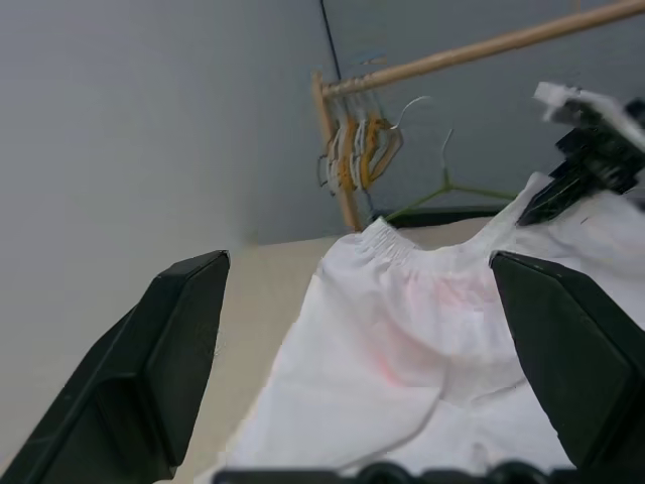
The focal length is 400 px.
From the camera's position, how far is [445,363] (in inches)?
13.16

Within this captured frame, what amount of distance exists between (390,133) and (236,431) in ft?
2.241

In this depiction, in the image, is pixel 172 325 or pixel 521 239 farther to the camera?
pixel 521 239

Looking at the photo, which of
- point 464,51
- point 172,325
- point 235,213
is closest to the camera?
point 172,325

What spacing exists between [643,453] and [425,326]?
287 mm

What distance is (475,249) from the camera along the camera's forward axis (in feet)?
1.157

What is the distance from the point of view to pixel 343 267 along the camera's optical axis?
0.366 m

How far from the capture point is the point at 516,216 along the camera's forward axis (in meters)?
0.354

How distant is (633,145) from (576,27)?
1.307 ft

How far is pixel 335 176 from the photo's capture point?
729 mm

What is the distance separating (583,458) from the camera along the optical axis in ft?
0.232

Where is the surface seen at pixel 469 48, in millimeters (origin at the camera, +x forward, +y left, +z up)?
(671, -250, 334)

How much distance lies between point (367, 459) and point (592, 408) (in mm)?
286

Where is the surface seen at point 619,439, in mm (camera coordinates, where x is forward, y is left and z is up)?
(65, -49, -32)

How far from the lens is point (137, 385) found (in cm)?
6.1

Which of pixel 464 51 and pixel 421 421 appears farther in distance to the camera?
pixel 464 51

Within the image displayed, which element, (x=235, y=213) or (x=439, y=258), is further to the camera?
(x=235, y=213)

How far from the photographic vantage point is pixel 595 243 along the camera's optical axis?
32.5cm

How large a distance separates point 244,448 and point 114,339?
0.350 metres

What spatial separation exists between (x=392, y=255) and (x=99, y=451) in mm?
321

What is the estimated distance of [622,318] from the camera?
0.225 ft

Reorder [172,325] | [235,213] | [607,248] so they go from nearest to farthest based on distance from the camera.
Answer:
[172,325] → [607,248] → [235,213]

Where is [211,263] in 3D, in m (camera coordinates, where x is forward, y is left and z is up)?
(0.090, 0.025, -0.005)
